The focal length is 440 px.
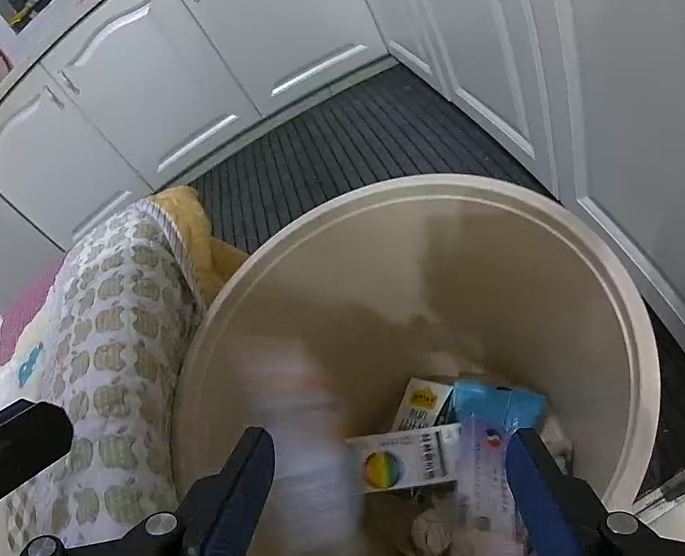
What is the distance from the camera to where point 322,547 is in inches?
10.33

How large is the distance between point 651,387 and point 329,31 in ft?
4.59

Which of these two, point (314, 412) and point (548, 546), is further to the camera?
point (314, 412)

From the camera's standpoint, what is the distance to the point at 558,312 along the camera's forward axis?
0.26 meters

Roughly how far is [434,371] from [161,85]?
126.3 centimetres

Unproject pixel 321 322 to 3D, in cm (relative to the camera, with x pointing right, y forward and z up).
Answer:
(-1.6, 34.1, -3.4)

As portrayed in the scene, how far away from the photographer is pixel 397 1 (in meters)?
0.94

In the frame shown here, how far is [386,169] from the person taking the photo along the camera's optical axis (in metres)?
1.05

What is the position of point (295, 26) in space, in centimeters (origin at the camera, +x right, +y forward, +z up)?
(-16.0, 121.0, 79.2)

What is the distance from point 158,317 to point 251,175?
113.7cm

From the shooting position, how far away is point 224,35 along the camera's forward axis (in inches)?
46.09

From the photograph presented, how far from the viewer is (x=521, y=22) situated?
1.605 ft

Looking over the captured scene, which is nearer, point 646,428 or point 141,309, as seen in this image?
point 646,428

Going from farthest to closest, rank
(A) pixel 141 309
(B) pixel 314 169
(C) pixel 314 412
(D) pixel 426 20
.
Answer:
(B) pixel 314 169 → (D) pixel 426 20 → (C) pixel 314 412 → (A) pixel 141 309

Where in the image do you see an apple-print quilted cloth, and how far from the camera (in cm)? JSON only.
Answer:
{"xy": [117, 333], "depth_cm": 21.8}

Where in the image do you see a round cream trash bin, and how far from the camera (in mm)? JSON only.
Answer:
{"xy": [642, 333], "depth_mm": 160}

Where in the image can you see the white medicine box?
(487, 481)

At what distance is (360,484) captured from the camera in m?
0.34

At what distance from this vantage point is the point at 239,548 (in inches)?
3.19

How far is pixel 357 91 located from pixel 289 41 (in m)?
0.28
